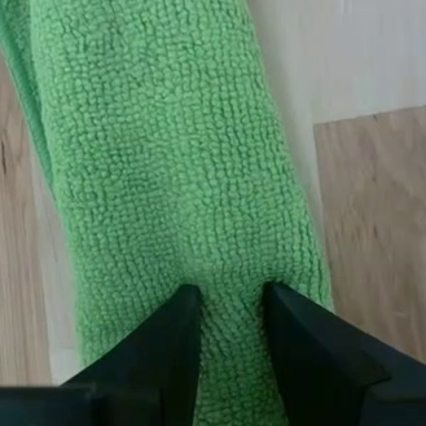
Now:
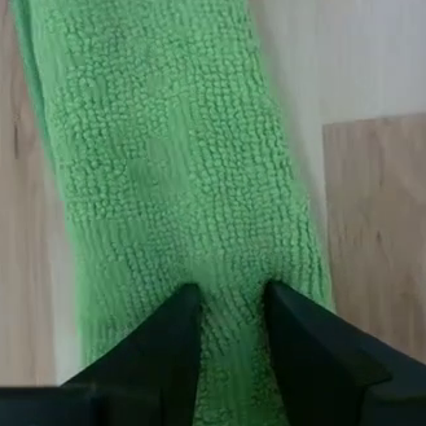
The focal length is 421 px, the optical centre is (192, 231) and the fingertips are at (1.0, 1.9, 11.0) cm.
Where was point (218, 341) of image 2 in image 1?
[218, 343]
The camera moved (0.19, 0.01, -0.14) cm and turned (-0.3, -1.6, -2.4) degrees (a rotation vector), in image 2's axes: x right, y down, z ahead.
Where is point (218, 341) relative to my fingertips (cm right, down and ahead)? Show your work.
Same point in image 1: (218, 343)
Lens distortion: small
Corrected for the turn = (218, 343) rotated by (0.3, 1.6, 2.4) degrees = (225, 342)
Disparity in x = 225 - 218 = 7 px, too small to triangulate
Depth by eye ≈ 10.6 cm
Right of the camera = (x - centre x) · depth / focal length = (218 - 192) · 10.6 / 421 = 0.7 cm
Down from the camera = (y - centre y) · depth / focal length = (341 - 231) · 10.6 / 421 = 2.8 cm
From the fingertips = (right, down, depth) - fingertips = (0.7, 2.8, 10.6) - (1.0, 1.9, 11.0) = (-0.3, 0.9, -0.4) cm
Between the fingers? yes
